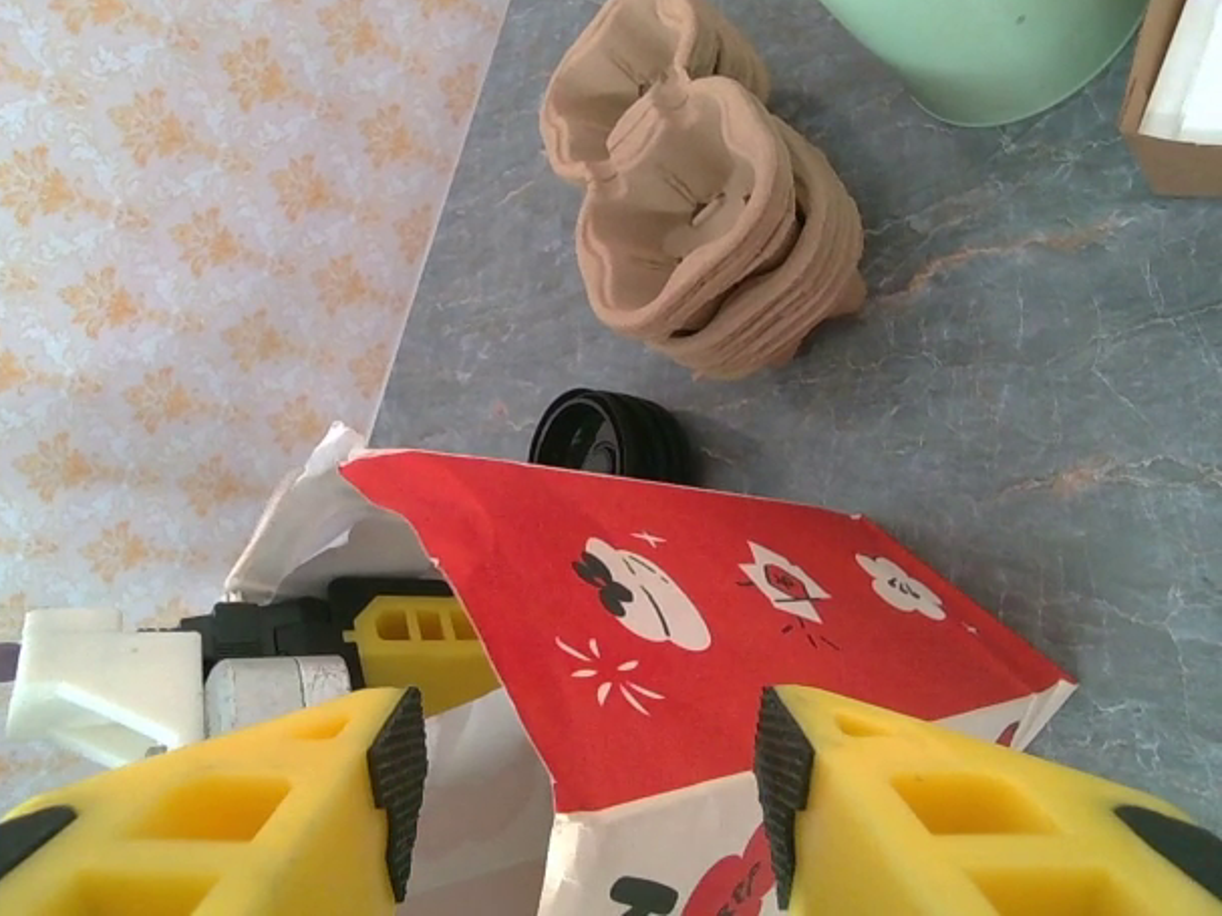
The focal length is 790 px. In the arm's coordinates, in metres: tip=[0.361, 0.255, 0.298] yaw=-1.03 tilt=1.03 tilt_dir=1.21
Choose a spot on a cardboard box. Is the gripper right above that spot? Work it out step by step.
Cardboard box: pixel (1178, 170)
Spot straight below the gripper: (1149, 675)
Gap right in the picture ~ 0.046 m
Gap up in the picture ~ 0.171 m
Picture right, in the arm's axes = (cos(yaw), sin(yaw)) = (cos(-1.03), sin(-1.03)) = (0.515, -0.857)
Picture up, in the arm's axes = (-sin(yaw), cos(yaw)) = (0.857, 0.515)
Move = gap right * picture right + gap up * picture up = 0.046 * (0.515, -0.857) + 0.171 * (0.857, 0.515) = (0.170, 0.049) m
Target = tip + move = (0.361, 0.255) + (0.170, 0.049) = (0.531, 0.304) m
Distance to move = sqrt(0.170**2 + 0.049**2) = 0.177 m
Lined up (within 0.02 m)? 0.177 >= 0.02, so no
